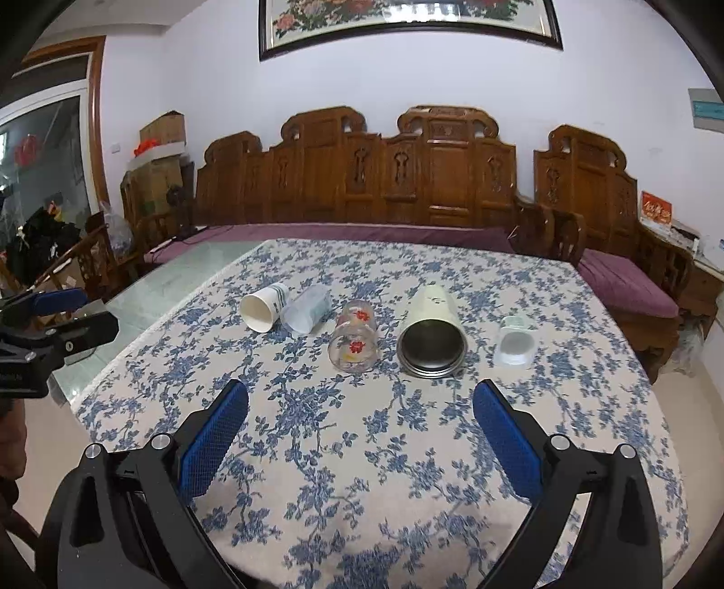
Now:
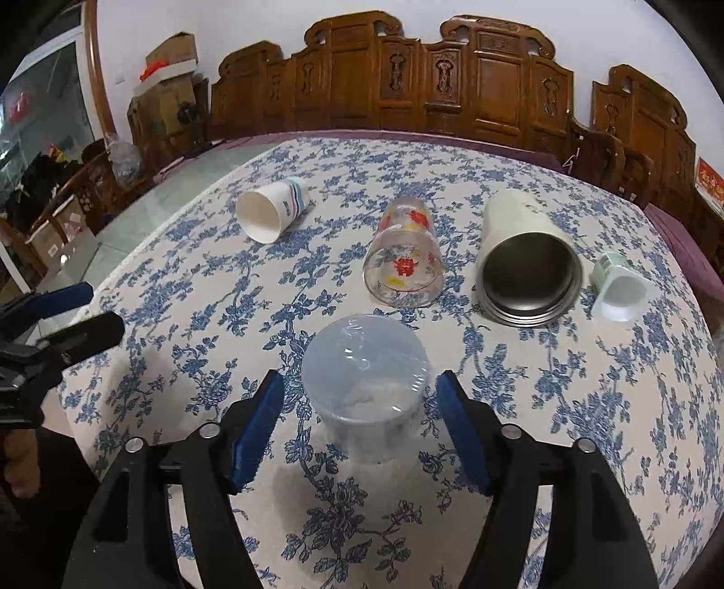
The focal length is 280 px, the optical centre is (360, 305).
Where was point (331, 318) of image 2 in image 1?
[310, 381]
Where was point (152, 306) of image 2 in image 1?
[178, 373]
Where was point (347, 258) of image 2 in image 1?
[318, 343]
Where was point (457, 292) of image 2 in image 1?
[390, 361]
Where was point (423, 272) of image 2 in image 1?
[368, 349]
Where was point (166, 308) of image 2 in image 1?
[190, 374]
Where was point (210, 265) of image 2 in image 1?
[221, 346]
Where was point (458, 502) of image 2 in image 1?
[391, 478]
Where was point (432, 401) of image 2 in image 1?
[372, 424]
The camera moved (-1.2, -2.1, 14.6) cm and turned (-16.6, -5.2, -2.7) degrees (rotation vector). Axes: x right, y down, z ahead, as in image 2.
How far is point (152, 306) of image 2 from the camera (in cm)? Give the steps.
Match in image 1: (178, 373)
Lens distortion: too large to triangulate
Depth ~ 27.1 cm
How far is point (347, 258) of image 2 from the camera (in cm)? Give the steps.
Match in image 1: (318, 343)
Lens distortion: small
Without the rotation = (318, 343) rotated by (16.6, 5.2, 2.7) degrees = (344, 260)
Parallax in x = 344 - 347 = -3 px, too small to triangulate
Depth ~ 29.3 cm
